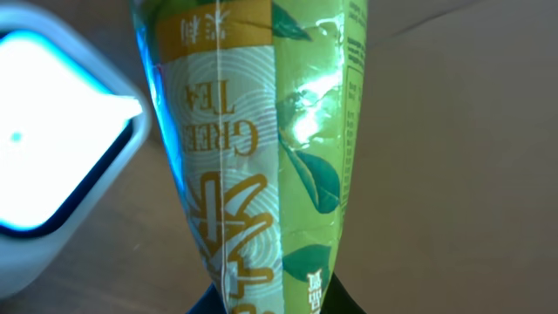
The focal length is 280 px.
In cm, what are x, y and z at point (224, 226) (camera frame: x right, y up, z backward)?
(-1.1, -1.5, -6.0)

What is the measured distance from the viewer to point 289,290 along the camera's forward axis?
0.060 m

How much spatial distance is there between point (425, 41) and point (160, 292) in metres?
0.260

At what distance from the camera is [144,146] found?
24.1 cm

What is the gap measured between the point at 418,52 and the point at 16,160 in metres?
0.213

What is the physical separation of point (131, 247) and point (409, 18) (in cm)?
24.4

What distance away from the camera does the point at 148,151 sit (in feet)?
0.801

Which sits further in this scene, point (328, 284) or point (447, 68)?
point (447, 68)

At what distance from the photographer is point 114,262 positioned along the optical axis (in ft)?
0.661

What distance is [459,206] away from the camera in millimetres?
277

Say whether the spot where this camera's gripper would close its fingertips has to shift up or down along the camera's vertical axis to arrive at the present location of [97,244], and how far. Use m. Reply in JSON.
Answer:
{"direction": "down", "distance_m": 0.027}

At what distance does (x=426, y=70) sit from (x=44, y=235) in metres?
0.224

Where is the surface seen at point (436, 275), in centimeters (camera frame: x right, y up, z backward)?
(22.6, -16.9, -39.7)

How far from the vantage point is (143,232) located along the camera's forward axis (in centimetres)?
22.4

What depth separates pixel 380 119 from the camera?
0.709ft

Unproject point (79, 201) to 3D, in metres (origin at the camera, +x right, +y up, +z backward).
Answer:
(-0.092, -0.021, -0.131)

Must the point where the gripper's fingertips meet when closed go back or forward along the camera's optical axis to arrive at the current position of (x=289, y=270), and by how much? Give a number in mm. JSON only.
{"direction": "back", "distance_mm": 34}

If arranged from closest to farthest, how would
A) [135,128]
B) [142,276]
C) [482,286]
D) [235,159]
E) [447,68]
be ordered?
1. [235,159]
2. [135,128]
3. [447,68]
4. [142,276]
5. [482,286]

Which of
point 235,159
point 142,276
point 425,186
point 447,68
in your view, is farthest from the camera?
point 425,186

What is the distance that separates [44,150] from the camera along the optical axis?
120mm

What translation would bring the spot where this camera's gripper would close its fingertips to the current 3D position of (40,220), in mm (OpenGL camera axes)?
(-101, 7, -25)

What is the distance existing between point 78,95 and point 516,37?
231 millimetres

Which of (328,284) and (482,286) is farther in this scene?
(482,286)

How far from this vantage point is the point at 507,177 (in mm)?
236

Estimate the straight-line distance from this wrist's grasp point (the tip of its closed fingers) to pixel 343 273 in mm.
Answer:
395

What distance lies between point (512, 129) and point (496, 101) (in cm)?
3.2
